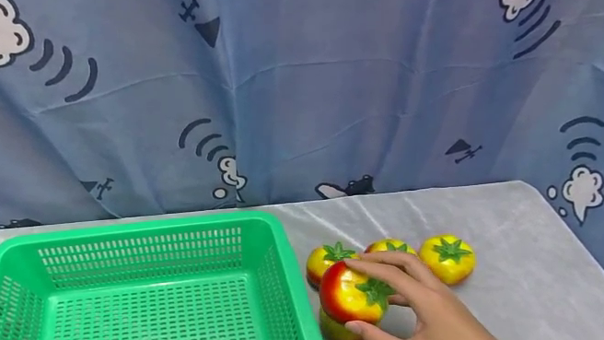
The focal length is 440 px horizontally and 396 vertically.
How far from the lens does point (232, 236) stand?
22.11 inches

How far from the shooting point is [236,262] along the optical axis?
1.877 feet

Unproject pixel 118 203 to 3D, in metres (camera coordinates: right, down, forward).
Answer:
(-0.275, 0.054, 0.629)

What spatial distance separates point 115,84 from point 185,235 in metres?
0.226

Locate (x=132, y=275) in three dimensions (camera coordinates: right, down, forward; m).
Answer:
(-0.225, 0.155, 0.552)

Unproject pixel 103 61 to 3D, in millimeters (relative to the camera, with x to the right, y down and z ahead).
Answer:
(-221, -135, 478)

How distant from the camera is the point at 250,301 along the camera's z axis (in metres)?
0.557

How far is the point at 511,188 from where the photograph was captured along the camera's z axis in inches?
30.47

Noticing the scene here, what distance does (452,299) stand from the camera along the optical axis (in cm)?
39.4

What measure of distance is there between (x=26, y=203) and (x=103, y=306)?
213mm

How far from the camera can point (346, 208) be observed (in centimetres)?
70.7

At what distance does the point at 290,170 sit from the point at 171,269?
243 mm

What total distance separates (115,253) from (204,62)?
0.294 meters

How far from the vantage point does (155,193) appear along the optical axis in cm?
63.8

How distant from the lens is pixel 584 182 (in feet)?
2.263

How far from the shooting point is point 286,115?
24.42 inches
